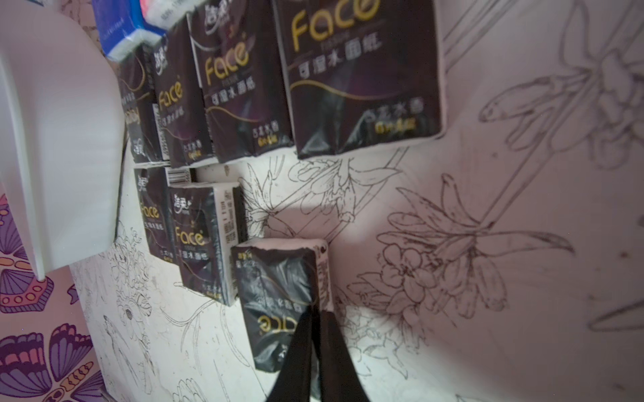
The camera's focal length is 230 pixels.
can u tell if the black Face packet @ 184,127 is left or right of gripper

Left.

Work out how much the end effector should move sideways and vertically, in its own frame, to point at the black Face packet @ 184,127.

Left 6.8 cm; up 6.6 cm.

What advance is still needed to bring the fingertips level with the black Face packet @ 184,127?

5.4 cm.

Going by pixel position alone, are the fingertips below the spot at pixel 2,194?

Yes.

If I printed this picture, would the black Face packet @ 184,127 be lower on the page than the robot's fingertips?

No.

